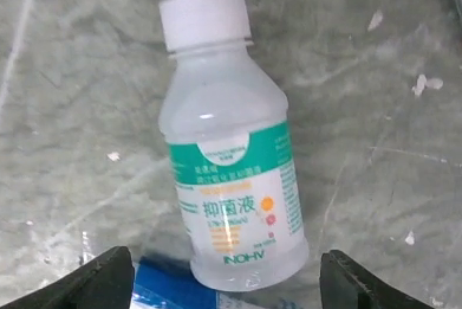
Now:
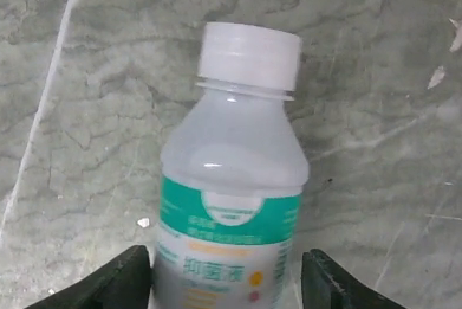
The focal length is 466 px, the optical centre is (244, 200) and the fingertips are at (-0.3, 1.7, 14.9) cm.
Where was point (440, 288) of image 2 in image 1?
[383, 215]
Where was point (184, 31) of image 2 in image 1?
out of view
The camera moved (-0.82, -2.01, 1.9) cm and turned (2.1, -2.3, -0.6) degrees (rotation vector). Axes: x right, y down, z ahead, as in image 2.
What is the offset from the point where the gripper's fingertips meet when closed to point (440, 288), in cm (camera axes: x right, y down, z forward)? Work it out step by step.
Same point in image 1: (383, 215)
Lens distortion: small
Without the rotation = (383, 215) rotated by (-2.1, 2.3, 0.6) degrees = (404, 234)
Disparity in y = 234 − 288 = -54 px
Pixels from centre = 234 − 200 = 34 px
Depth = (focal length × move down − pixels from centre × move ahead) / disparity = (466 × (-2.01) − 34 × 1.9) / (-54) = (-936.66 − 64.6) / (-54) = -1001.26 / (-54) = 18.5 cm
Right of the camera = (x − centre x) × depth / focal length = (440 − 244) × 18.5 / 466 = 7.8 cm
Down from the camera = (y − centre y) × depth / focal length = (288 − 200) × 18.5 / 466 = 3.5 cm
From the fingertips = (right, down, depth) − fingertips = (7.8, 3.5, 18.5) − (-0.3, 1.7, 14.9) = (8.1, 1.8, 3.6) cm
Between the fingers? no
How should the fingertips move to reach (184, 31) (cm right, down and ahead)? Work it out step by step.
Same point in image 1: out of view, so can't triangulate
Depth by eye ≈ 15.9 cm
Right of the camera = (x − centre x) × depth / focal length = (184 − 244) × 15.9 / 466 = -2.0 cm
Down from the camera = (y − centre y) × depth / focal length = (31 − 200) × 15.9 / 466 = -5.8 cm
From the fingertips = (right, down, depth) − fingertips = (-2.0, -5.8, 15.9) − (-0.3, 1.7, 14.9) = (-1.7, -7.5, 1.0) cm
Between the fingers? no
